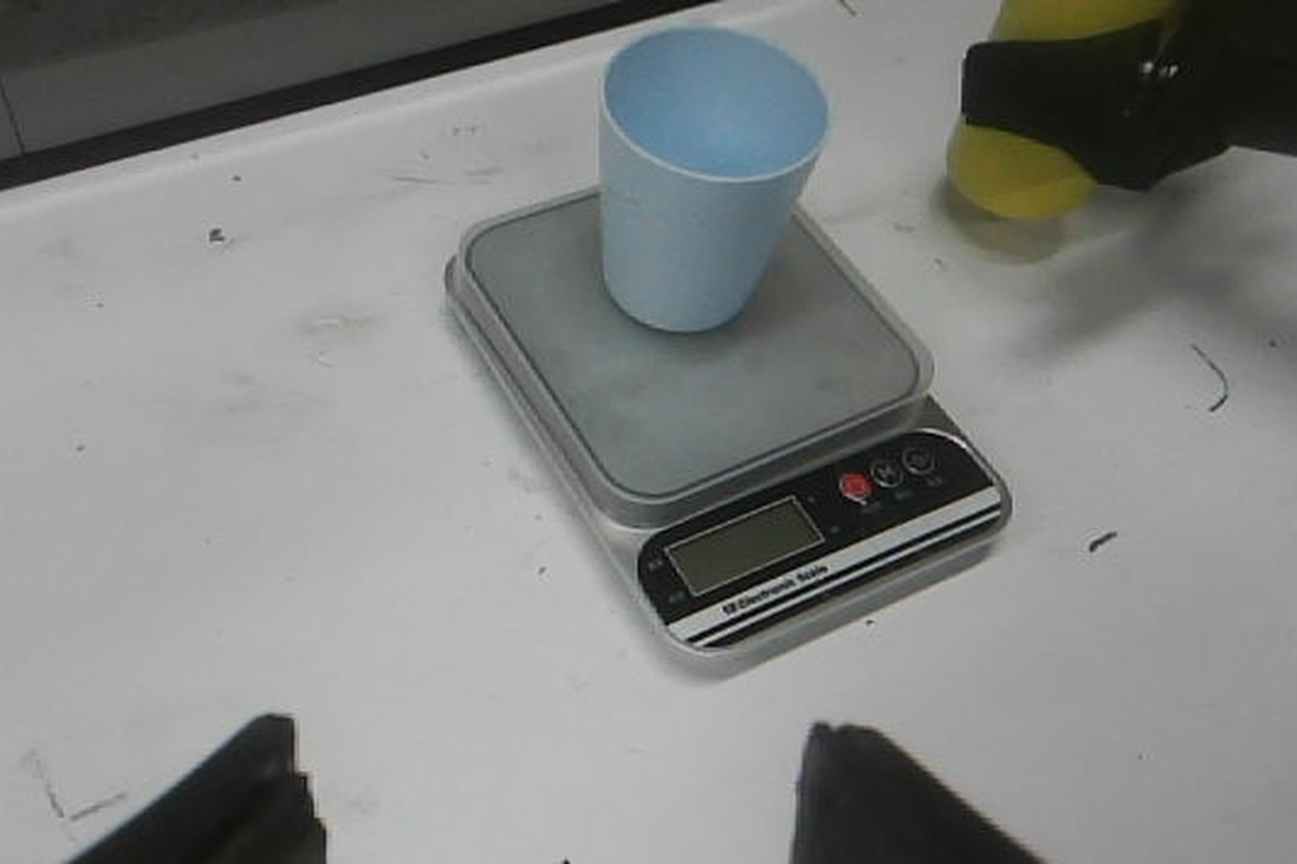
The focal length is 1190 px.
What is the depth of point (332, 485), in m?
0.44
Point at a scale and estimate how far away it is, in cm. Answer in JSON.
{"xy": [770, 473], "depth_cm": 42.4}
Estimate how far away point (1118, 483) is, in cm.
47.0
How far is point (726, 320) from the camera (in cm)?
44.3
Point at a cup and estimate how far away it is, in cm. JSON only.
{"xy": [714, 122], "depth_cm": 42.8}
